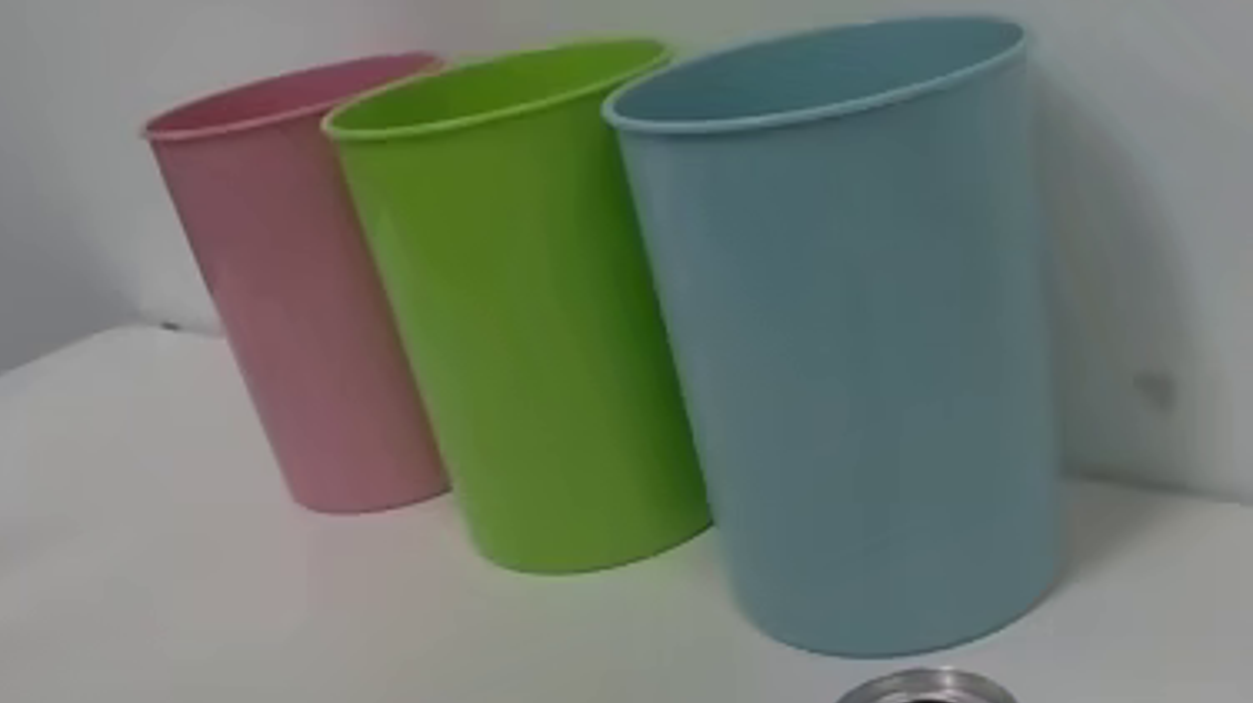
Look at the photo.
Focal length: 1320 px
The displacement taking the light blue bin at (851, 281) to the pink bin at (268, 214), expressed in the camera's left/right, up/down and forward/back, is 27.4 centimeters left, 5.2 centimeters up and 19.9 centimeters forward.
In the frame, the lime green bin at (508, 244) relative to the pink bin at (268, 214) is on the right.
